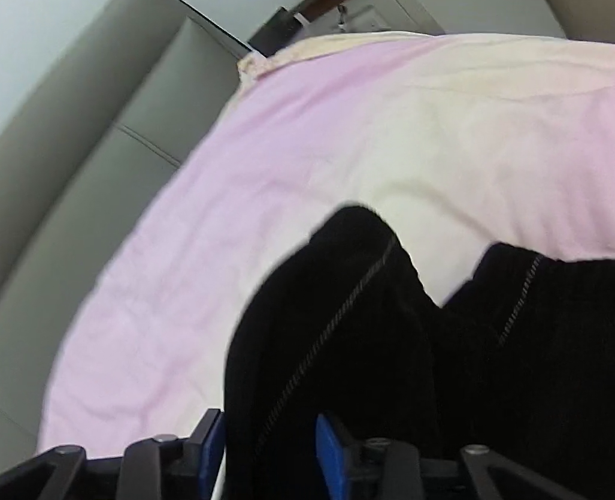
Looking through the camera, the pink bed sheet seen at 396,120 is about 39.6 cm away.
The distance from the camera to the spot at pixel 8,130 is 80.3 cm.
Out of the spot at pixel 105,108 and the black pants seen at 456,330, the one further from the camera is the spot at pixel 105,108.
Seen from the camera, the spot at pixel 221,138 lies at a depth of 62.3 cm.
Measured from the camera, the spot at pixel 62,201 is 84.9 cm away.
